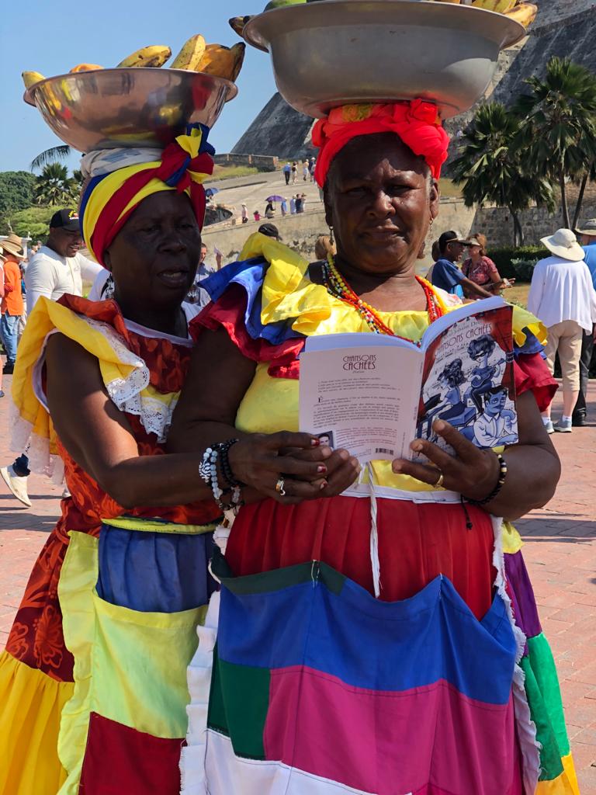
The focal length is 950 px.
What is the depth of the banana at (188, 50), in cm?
260.7
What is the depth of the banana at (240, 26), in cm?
241.6
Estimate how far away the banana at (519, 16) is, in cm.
233.4
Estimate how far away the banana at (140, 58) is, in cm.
257.2
